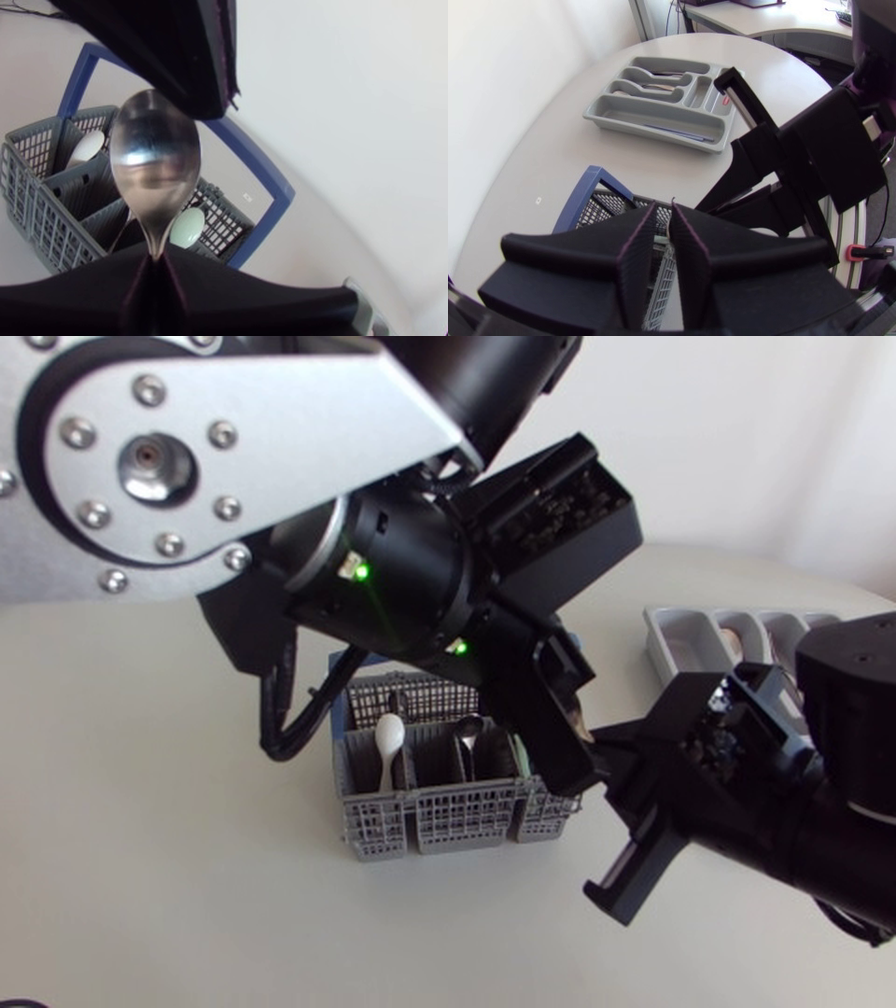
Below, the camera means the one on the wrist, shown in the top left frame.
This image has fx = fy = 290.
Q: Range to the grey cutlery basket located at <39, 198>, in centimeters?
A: 19.1
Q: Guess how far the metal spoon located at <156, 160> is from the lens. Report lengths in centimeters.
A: 8.1
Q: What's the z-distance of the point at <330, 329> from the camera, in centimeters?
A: 4.0
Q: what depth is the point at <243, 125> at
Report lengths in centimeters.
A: 81.6
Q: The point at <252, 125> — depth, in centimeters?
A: 81.9
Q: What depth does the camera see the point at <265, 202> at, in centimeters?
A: 57.5
